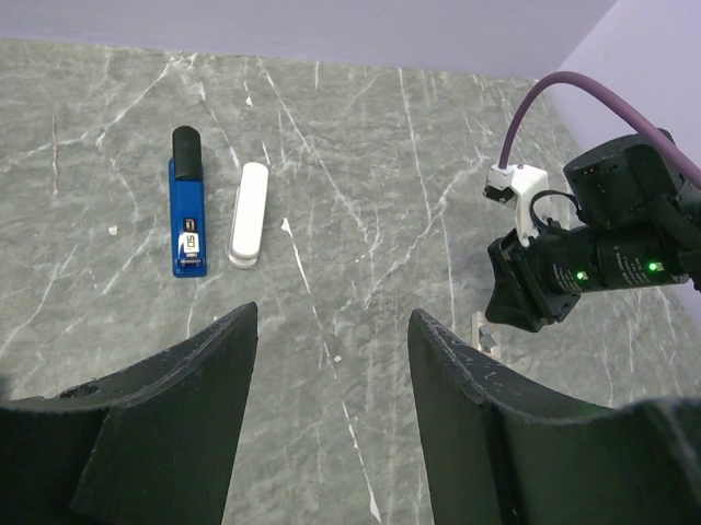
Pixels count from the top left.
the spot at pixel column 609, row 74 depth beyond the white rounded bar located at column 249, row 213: 33 cm
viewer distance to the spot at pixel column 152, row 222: 44 cm
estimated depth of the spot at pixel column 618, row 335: 59 cm
